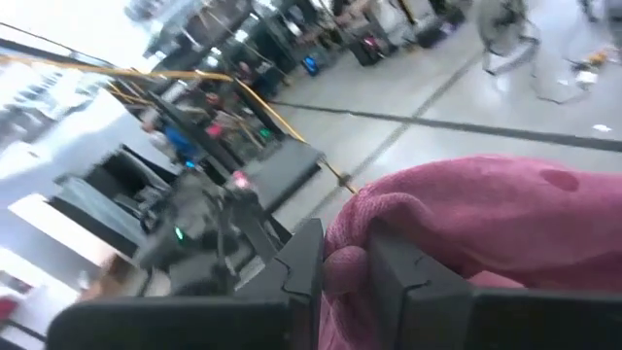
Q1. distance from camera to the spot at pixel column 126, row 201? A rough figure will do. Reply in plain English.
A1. From the viewpoint of this photo, the spot at pixel column 126, row 201 is 197 inches away.

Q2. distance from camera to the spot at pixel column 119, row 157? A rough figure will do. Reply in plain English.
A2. From the viewpoint of this photo, the spot at pixel column 119, row 157 is 206 inches away.

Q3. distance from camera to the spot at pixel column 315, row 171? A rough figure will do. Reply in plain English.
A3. From the viewpoint of this photo, the spot at pixel column 315, row 171 is 45 inches away.

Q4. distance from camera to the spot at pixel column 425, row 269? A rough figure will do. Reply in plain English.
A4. From the viewpoint of this photo, the spot at pixel column 425, row 269 is 3 inches away.

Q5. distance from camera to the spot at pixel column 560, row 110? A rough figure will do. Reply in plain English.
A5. From the viewpoint of this photo, the spot at pixel column 560, row 110 is 75 inches away.

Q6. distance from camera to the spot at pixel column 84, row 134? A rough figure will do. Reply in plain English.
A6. From the viewpoint of this photo, the spot at pixel column 84, row 134 is 194 inches away.

